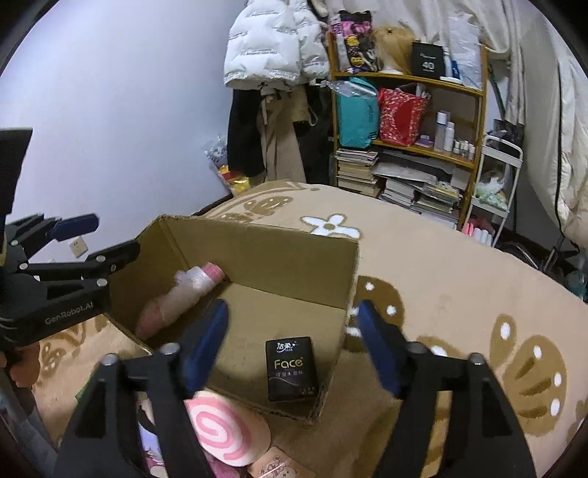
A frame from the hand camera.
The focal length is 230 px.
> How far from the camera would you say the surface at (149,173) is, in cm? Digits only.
93.6
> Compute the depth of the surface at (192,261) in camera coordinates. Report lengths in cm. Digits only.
30.4
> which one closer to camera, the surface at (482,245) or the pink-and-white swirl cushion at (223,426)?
pink-and-white swirl cushion at (223,426)
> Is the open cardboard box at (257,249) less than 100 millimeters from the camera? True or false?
False
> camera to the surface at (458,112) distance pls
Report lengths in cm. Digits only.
75.2
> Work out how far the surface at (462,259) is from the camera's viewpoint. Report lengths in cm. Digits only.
31.1
